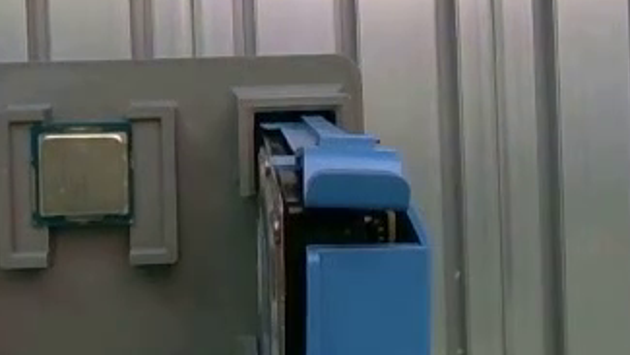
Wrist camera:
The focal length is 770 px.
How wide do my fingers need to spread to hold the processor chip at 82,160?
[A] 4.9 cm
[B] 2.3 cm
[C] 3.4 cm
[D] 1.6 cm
C

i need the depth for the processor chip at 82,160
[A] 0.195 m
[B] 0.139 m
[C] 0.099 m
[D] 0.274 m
D

